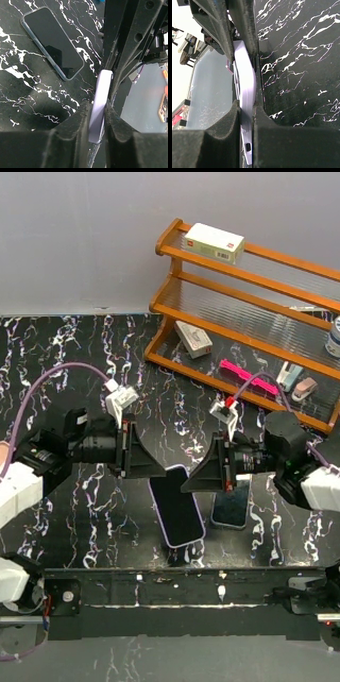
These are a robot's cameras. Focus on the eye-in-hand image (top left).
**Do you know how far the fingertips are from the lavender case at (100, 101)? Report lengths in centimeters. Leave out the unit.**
1.2

